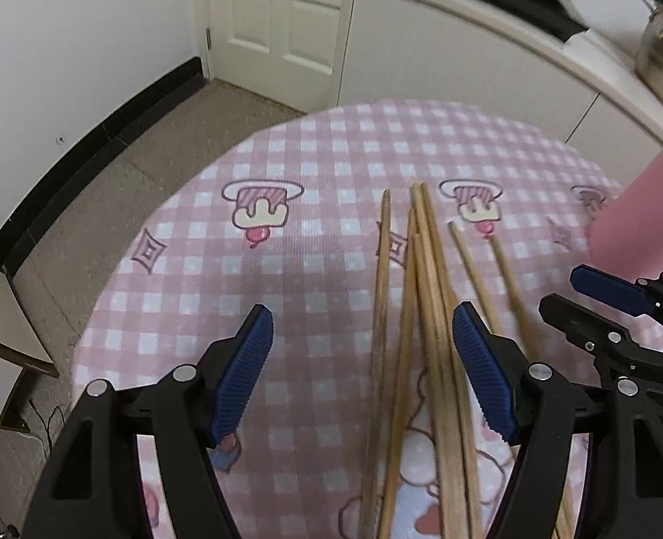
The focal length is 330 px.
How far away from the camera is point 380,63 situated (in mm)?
423

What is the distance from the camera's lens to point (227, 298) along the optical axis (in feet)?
0.573

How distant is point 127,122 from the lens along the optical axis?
3.742ft

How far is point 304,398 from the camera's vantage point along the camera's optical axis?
15.5 cm

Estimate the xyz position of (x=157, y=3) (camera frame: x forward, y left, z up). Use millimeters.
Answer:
(860, 763, 1037)

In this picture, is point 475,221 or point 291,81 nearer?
point 475,221

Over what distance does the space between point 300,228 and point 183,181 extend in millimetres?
1047

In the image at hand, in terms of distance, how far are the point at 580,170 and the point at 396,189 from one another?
0.706ft

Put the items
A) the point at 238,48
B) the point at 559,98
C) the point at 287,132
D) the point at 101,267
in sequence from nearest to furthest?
1. the point at 287,132
2. the point at 559,98
3. the point at 101,267
4. the point at 238,48

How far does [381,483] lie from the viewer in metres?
0.137

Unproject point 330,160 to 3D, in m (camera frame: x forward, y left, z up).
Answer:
(0.224, 0.001, 0.078)

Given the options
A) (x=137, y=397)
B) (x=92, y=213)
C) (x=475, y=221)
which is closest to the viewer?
(x=137, y=397)

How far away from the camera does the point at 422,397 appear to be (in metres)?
0.158

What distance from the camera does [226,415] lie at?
0.252 feet

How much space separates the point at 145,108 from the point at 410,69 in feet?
4.341

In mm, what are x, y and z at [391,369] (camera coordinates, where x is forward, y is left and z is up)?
(164, -30, -53)

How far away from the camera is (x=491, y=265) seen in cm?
19.6

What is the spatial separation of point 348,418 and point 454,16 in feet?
1.482

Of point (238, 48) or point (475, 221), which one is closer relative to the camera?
point (475, 221)

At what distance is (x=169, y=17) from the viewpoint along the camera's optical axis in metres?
0.960

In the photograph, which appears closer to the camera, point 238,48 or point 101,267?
point 101,267

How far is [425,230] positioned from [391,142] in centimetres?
8.7

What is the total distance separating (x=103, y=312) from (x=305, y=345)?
0.123 m
